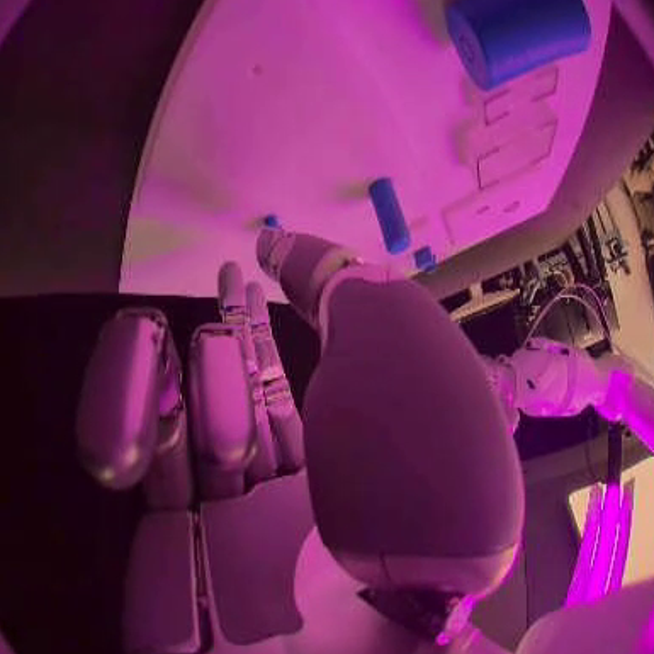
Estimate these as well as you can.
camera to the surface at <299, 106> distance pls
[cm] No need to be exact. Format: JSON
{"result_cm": 9}
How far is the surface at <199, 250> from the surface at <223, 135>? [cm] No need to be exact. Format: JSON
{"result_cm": 9}
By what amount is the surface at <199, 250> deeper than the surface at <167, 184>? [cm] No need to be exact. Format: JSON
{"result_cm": 6}
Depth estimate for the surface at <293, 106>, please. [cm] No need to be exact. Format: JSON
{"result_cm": 9}
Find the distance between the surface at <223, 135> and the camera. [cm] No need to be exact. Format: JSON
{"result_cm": 9}
